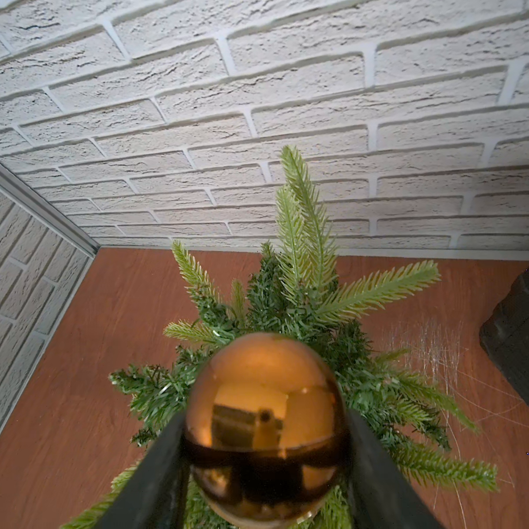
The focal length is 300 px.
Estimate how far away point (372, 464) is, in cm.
7.2
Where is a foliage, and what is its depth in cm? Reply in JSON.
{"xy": [322, 305], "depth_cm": 19.0}
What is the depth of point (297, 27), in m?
0.314
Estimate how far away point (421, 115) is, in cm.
36.1
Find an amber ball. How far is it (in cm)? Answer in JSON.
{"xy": [266, 421], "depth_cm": 7.3}
